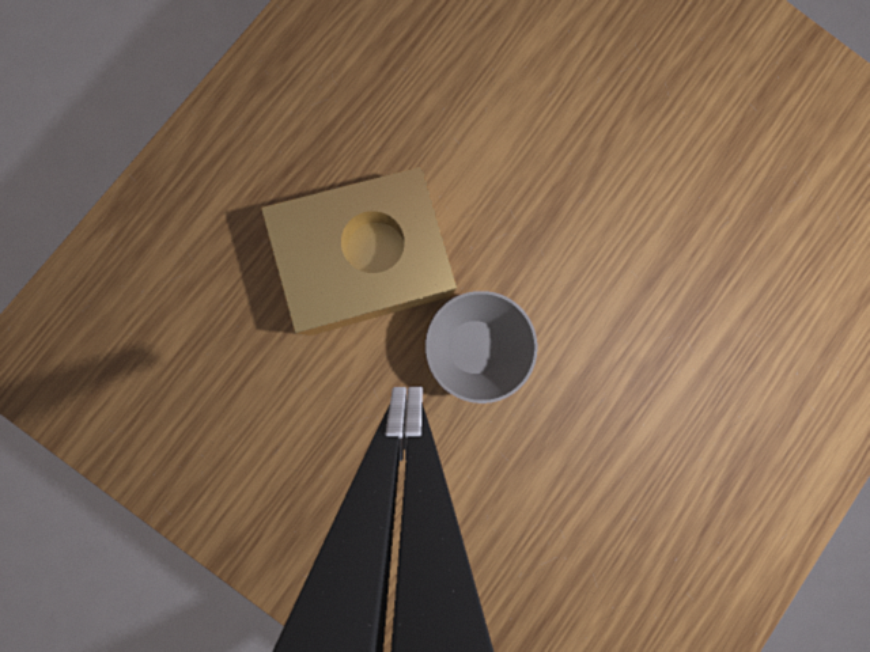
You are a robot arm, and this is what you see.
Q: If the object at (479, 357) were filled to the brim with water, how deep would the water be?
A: 4 cm.
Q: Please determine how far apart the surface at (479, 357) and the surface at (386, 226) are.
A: 15 cm.
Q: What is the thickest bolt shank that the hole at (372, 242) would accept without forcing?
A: 5 cm.
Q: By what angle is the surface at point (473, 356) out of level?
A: 0°.
